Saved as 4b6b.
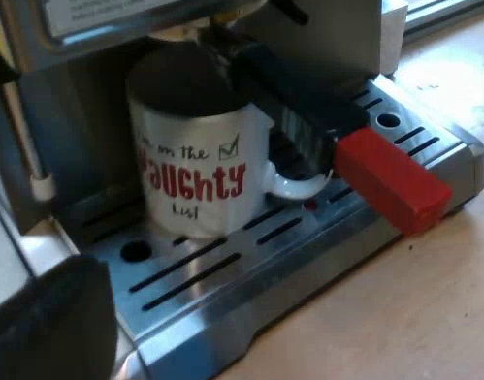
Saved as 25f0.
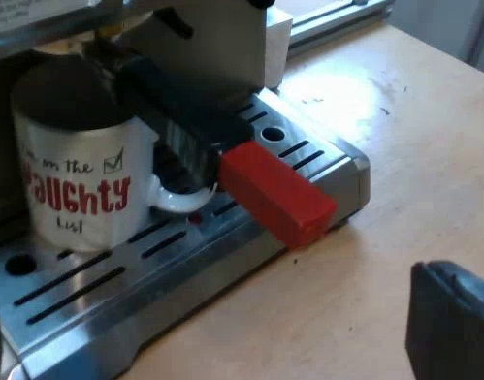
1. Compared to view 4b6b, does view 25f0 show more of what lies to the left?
no
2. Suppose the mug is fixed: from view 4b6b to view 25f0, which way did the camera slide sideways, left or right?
right
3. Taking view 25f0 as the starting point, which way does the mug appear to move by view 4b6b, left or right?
right
